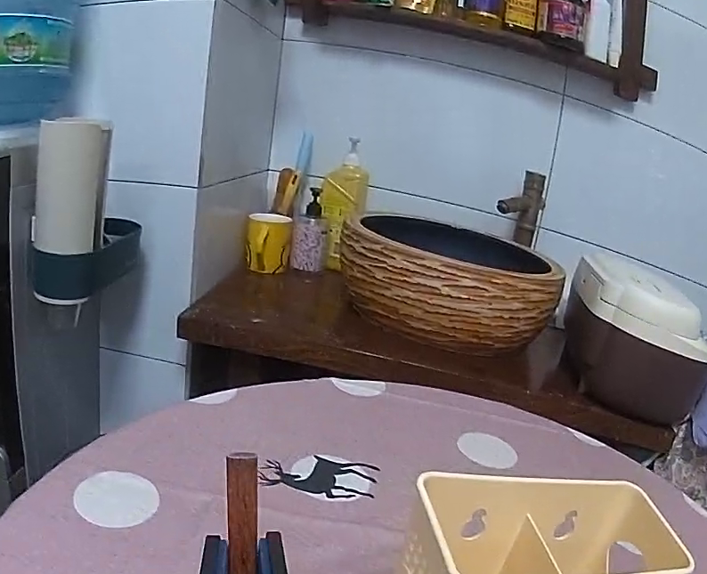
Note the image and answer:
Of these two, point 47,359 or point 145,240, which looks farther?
point 145,240

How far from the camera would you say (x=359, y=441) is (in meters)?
0.534

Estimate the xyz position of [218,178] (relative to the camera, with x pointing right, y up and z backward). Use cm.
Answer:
(-21.2, 18.3, -86.7)

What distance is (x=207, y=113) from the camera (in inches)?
30.31

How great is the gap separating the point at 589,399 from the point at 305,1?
35.09 inches

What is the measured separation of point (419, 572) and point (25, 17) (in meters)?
0.735

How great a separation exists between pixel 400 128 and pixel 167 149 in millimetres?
525

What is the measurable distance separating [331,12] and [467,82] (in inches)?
12.07

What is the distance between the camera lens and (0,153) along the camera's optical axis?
0.527 meters

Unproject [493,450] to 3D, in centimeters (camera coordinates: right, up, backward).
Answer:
(15.9, -17.1, -57.1)

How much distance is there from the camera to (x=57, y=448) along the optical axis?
30.12 inches

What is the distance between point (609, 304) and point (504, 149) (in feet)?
1.632

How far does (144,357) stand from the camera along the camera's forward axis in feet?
2.872

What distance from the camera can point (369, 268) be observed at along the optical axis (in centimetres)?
81.9

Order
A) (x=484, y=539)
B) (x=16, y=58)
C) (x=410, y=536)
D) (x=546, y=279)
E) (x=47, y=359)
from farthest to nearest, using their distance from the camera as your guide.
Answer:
(x=546, y=279), (x=47, y=359), (x=16, y=58), (x=484, y=539), (x=410, y=536)

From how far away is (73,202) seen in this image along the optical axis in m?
0.585

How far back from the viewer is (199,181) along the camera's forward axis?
0.790 meters

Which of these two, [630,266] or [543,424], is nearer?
[543,424]

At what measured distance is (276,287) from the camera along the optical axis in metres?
0.970

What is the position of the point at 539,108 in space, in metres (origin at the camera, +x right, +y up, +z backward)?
(0.402, 0.392, -1.079)

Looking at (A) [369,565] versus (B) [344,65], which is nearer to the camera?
(A) [369,565]

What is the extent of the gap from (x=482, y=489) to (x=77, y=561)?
27.6cm

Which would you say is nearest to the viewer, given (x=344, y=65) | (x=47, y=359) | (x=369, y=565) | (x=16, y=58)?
(x=369, y=565)
